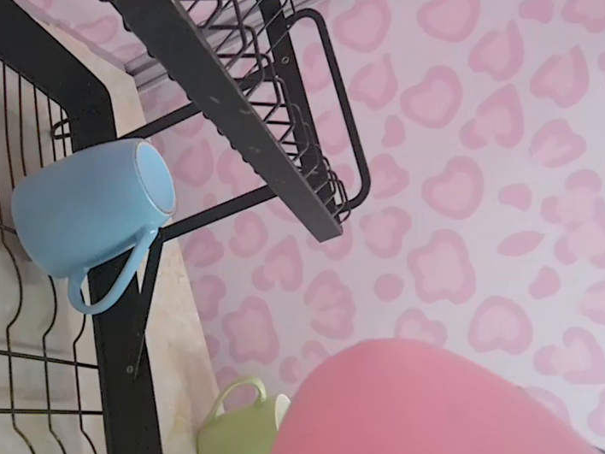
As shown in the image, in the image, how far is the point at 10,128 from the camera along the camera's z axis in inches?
18.00

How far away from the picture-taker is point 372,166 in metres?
0.771

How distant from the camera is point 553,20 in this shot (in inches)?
28.91

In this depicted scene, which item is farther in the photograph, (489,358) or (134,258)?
(489,358)

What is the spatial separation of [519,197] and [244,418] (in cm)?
41.1

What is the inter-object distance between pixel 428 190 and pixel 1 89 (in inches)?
19.80

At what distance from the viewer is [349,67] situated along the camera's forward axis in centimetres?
78.4

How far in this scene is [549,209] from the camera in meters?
0.722

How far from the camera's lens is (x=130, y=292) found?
468 millimetres

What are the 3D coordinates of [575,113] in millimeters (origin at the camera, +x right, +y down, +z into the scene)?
(311, -118, 723)

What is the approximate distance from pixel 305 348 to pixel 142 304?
0.358 metres

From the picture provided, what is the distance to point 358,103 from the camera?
2.559 ft

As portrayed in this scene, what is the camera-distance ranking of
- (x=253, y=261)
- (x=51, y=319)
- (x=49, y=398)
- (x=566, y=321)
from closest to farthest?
(x=49, y=398), (x=51, y=319), (x=566, y=321), (x=253, y=261)

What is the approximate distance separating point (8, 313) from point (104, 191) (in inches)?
4.17

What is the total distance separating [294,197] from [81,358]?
23.5cm

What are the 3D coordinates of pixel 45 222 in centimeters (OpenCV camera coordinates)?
(-19.1, -0.2, 40.5)

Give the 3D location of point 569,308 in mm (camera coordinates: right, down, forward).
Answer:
(309, 94, 711)

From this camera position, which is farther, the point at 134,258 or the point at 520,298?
the point at 520,298

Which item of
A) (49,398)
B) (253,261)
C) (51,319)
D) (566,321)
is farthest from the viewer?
(253,261)

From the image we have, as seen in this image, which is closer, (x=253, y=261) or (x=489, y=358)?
(x=489, y=358)

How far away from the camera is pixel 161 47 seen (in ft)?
0.663

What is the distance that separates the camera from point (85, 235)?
409mm

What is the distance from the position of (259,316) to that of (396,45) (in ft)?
1.233
